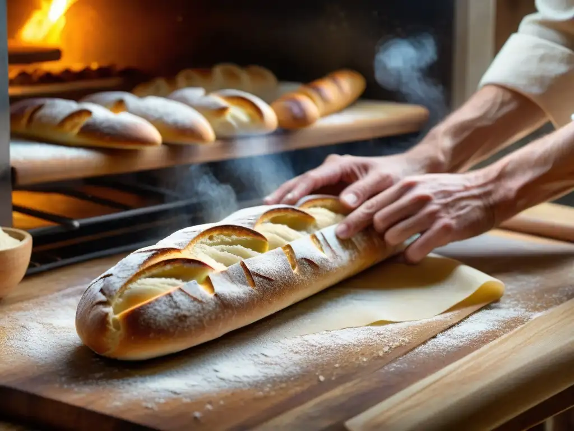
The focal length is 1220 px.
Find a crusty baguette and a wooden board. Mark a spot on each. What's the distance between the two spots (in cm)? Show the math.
Crusty baguette: at (220, 279), depth ≈ 152.0 cm
Wooden board: at (174, 155), depth ≈ 184.2 cm
Offset in the image plane ≈ 19.1 cm
Depth offset = 184.2 - 152.0 = 32.2 cm
Total distance = sqrt(offset in the image plane^2 + depth offset^2) = sqrt(19.1^2 + 32.2^2) = 37.4 cm
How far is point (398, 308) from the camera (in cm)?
162.2
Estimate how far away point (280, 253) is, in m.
1.603
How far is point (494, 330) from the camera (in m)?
1.567
